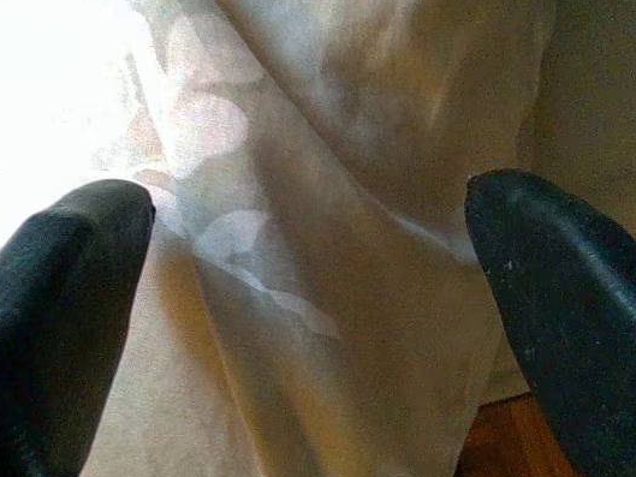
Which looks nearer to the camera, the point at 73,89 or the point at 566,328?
the point at 566,328

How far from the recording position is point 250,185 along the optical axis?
107 mm

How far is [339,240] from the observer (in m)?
0.116

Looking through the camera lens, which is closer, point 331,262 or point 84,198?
point 84,198

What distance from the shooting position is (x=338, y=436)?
0.392 ft

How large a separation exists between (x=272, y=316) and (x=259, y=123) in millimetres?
45

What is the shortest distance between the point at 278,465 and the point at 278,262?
0.049 metres

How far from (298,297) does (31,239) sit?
0.059 metres

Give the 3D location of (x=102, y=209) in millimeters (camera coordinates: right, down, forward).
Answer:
(-35, -5, 78)

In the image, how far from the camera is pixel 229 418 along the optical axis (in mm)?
113

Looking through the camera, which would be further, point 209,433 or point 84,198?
point 209,433

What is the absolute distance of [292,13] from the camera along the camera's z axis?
115mm

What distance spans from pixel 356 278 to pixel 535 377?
49mm

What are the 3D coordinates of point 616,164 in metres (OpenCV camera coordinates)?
(0.132, -0.033, 0.215)

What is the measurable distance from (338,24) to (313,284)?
64mm

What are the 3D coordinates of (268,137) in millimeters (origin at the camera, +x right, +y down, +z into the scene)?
(-12, -23, 112)

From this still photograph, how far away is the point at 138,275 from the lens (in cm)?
9.8

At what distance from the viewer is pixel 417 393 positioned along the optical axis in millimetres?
128

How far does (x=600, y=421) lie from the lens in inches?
2.57

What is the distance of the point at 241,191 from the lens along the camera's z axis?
0.348 ft
